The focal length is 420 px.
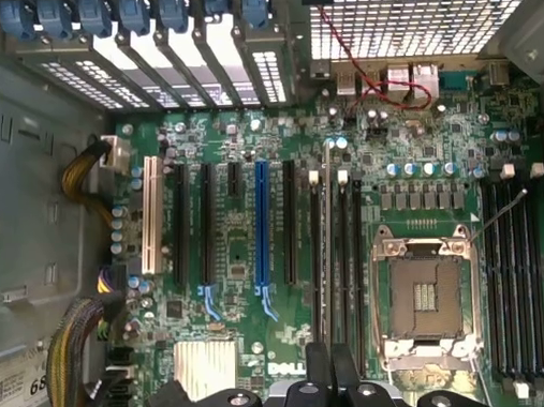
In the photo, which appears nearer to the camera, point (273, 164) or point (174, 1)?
point (174, 1)

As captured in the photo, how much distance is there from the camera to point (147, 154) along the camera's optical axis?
0.331m

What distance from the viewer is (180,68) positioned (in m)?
0.249

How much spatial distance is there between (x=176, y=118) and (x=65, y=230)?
4.52 inches

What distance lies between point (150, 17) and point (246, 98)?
0.100m

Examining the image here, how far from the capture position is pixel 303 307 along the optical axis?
1.012 feet

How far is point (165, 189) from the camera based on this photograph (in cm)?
32.6

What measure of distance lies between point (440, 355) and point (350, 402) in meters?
0.217

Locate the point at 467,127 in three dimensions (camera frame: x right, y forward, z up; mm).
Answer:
(146, 306, 57)

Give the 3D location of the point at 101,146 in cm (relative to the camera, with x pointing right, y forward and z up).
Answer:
(-11.0, 27.8, 3.7)

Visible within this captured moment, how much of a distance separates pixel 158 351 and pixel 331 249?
149 millimetres

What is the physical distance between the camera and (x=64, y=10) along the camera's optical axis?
0.214 m

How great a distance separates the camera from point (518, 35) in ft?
0.768

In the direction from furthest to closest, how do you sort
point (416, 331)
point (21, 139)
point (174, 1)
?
point (416, 331)
point (21, 139)
point (174, 1)

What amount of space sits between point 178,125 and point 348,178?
0.447 ft

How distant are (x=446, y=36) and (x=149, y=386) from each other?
0.316 m

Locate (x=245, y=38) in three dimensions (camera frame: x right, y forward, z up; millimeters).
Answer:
(-14, 215, 85)

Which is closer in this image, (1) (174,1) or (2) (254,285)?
(1) (174,1)

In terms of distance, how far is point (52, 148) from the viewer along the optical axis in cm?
27.1

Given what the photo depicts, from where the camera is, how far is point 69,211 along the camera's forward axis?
28.8 cm

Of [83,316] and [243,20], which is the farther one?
[83,316]

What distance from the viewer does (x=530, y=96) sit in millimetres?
303

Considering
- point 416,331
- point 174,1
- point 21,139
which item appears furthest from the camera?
point 416,331
